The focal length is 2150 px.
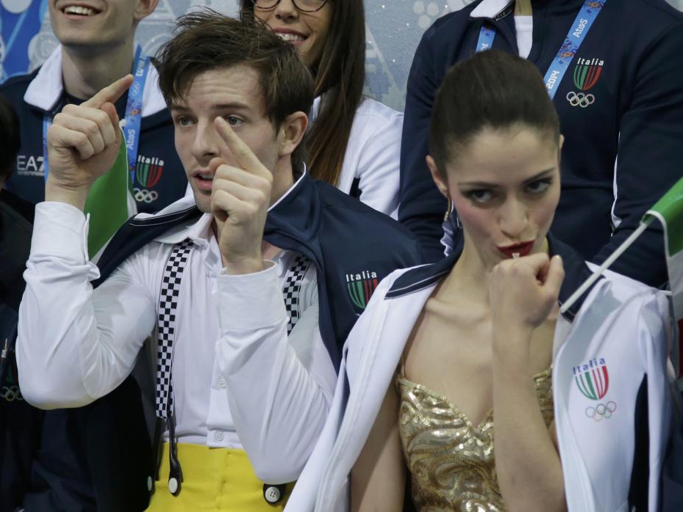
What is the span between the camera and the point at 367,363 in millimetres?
3928

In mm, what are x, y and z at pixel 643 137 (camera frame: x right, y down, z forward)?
(709, -279, 5059)

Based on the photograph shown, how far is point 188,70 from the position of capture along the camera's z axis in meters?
4.84

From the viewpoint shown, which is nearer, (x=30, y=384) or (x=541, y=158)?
(x=541, y=158)

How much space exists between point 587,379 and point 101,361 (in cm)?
134

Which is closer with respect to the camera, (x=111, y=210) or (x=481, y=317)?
(x=481, y=317)

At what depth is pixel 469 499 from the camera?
388 cm

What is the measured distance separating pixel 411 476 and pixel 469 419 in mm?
257

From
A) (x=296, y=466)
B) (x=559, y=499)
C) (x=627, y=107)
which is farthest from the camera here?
(x=627, y=107)

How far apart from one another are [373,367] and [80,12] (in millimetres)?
3181

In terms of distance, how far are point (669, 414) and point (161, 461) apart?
1481 mm

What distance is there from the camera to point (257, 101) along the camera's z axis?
16.0 ft

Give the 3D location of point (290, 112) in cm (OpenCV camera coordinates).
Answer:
(-12, -33, 501)

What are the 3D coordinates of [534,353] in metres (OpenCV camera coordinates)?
(0.35, 0.18, 3.91)

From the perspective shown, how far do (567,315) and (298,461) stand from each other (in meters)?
0.75

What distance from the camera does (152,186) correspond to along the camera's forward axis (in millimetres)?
6551

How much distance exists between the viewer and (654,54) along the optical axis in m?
5.14

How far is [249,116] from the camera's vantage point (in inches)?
191

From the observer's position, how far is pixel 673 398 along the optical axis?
12.7 feet

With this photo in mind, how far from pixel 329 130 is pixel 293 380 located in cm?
204

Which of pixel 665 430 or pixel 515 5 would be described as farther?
pixel 515 5

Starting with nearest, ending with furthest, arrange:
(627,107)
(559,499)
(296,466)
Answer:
(559,499) < (296,466) < (627,107)

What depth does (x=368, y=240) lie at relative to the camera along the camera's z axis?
4.81m
